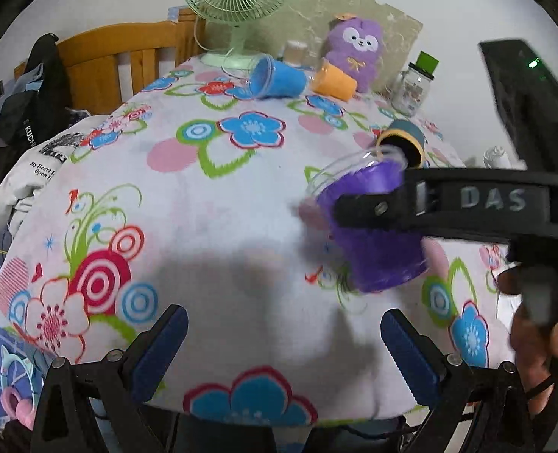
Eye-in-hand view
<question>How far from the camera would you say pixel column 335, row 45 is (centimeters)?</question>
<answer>43.3 centimeters.</answer>
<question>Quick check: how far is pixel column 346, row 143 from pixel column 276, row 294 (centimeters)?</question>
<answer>23.7 centimeters.</answer>
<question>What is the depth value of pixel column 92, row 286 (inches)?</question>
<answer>4.8 inches.</answer>
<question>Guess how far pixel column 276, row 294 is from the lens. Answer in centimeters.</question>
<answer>15.3 centimeters.</answer>
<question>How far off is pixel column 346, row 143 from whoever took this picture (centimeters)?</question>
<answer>29.8 centimeters.</answer>
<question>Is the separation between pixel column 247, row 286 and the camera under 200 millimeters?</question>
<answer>Yes.</answer>
